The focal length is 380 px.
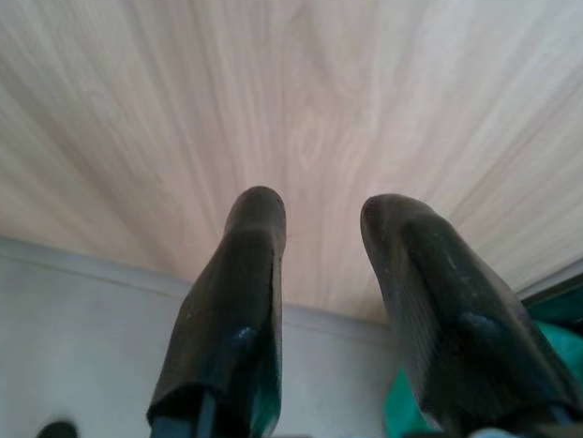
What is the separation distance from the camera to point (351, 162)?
0.897ft

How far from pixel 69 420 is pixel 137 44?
637 millimetres

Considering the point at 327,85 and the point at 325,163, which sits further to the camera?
the point at 325,163

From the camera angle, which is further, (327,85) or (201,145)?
(201,145)

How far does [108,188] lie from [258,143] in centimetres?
21.7

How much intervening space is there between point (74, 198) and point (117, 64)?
0.273 meters

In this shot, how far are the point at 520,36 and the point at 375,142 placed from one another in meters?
0.099

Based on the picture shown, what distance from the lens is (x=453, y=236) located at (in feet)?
0.226

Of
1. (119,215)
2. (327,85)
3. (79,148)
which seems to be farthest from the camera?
(119,215)

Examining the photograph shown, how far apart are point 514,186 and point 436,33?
13.2cm

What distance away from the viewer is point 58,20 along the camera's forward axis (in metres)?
0.222

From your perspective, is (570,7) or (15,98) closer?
(570,7)

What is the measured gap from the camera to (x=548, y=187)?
9.72 inches

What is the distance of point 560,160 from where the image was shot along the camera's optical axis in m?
0.225

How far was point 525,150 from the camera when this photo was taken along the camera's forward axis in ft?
0.735

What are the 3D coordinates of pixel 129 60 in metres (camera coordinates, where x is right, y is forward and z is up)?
(-0.102, 0.237, 0.100)

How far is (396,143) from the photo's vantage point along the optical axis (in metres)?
0.245

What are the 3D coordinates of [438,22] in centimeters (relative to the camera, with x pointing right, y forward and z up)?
(6.7, 16.9, 8.9)

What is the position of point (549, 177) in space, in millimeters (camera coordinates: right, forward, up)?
(165, 240, 26)

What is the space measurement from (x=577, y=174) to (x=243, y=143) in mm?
222

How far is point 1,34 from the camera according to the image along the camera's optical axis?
9.63 inches

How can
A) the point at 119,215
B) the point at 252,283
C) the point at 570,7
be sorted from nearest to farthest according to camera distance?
the point at 252,283, the point at 570,7, the point at 119,215

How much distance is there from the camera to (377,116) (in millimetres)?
229
